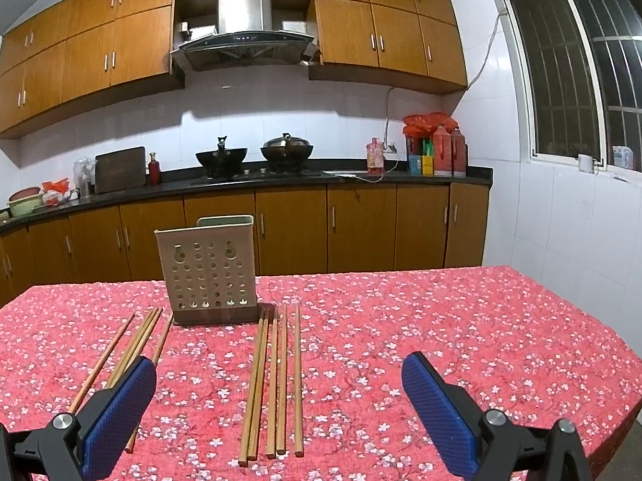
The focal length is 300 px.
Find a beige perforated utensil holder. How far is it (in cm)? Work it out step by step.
Pixel: (207, 262)
Endpoints: (163, 272), (254, 268)
Size in the image = √((254 − 163)² + (272 − 268)²) = 91 px
Actual size ≈ 12.5 cm
Distance from the camera = focal length × actual size ÷ size in the image = 300 × 12.5 ÷ 91 = 41.2 cm
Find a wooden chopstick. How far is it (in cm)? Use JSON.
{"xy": [121, 331], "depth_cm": 38.2}
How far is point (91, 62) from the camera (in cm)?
124.2
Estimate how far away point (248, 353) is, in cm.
34.5
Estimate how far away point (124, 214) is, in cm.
142.4
